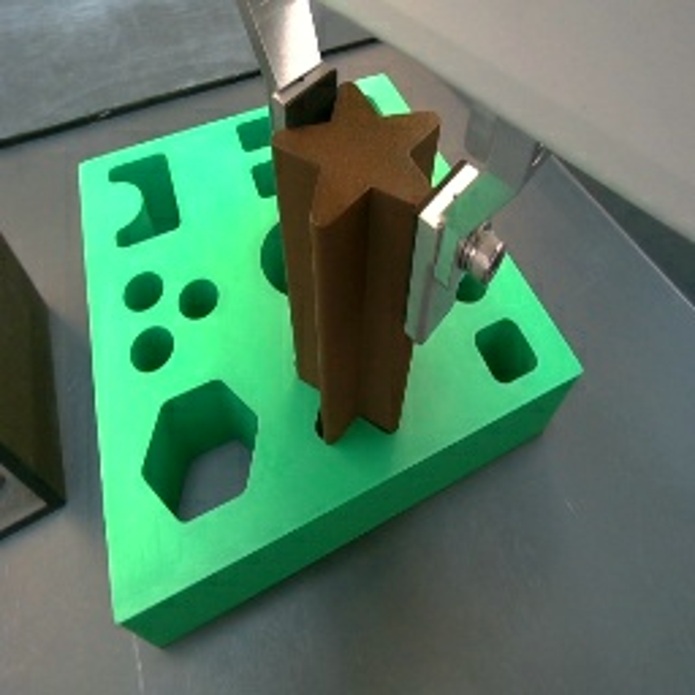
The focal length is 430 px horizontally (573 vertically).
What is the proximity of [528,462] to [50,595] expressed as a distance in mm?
260

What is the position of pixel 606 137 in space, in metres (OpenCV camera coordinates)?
(0.041, -0.024, 0.064)

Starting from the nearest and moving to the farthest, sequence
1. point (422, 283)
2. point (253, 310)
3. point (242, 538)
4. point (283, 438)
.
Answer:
point (422, 283) < point (242, 538) < point (283, 438) < point (253, 310)

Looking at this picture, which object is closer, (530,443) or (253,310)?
(253,310)

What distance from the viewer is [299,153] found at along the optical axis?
0.429 feet

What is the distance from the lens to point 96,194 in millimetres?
267

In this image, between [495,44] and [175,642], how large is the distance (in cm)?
22.1

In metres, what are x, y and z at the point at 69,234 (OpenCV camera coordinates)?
(-0.206, -0.064, 0.320)

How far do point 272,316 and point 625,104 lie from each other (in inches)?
7.23

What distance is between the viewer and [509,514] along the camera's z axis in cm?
23.1

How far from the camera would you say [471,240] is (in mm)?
107

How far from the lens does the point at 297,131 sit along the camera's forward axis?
0.137 m

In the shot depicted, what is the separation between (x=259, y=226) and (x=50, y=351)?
150mm

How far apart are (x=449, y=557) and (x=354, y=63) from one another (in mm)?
372

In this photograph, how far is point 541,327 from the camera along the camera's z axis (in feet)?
0.740

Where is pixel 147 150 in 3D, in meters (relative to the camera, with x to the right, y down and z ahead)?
(-0.131, -0.101, 0.287)

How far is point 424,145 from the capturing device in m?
0.136

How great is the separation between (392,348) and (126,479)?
0.124m

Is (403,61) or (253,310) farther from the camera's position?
(403,61)

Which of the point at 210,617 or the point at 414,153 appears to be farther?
the point at 210,617

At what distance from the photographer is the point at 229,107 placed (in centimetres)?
39.7

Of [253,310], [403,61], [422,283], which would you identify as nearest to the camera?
[422,283]

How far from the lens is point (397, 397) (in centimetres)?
17.5
